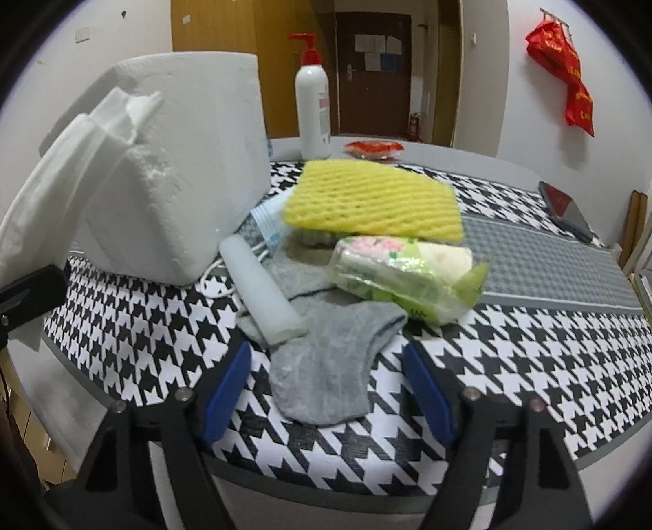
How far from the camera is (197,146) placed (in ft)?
0.445

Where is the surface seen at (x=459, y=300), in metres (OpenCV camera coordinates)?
(0.069, 0.012, 0.117)

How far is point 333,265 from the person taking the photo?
13.6cm

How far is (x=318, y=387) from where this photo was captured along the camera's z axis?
0.334 feet

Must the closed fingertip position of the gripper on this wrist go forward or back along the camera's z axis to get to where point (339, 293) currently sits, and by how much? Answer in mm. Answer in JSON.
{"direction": "forward", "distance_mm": 27}

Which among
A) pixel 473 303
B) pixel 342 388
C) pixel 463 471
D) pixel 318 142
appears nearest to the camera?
pixel 463 471

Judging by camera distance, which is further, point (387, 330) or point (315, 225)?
point (315, 225)

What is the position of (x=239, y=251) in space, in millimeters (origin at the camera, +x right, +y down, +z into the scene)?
(-62, -19, 170)

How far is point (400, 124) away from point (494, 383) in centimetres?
389.3

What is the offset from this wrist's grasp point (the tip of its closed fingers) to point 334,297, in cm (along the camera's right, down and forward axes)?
(0.3, -2.4, 2.4)

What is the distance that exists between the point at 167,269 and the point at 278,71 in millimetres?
1675

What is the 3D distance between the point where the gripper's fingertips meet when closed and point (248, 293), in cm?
5.7

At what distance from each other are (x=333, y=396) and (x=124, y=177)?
0.168 metres

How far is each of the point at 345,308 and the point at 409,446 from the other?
0.255 ft

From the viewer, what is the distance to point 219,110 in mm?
148

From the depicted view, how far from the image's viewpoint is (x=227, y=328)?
0.463ft

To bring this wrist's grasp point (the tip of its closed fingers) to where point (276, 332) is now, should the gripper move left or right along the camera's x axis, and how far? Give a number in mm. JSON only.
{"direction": "left", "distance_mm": 26}

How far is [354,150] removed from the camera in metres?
0.346

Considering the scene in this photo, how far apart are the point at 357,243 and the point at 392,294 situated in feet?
0.110

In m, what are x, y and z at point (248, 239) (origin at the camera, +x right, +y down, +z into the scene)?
(-0.067, -0.033, 0.204)

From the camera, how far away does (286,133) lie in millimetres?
1538

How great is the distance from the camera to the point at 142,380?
0.112 metres

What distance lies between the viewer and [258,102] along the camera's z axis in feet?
0.658

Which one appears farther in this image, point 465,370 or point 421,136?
point 421,136

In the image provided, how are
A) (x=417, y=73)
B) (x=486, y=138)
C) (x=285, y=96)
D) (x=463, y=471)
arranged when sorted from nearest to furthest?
(x=463, y=471), (x=486, y=138), (x=285, y=96), (x=417, y=73)

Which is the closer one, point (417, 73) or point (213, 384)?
point (213, 384)

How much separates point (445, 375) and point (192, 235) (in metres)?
0.167
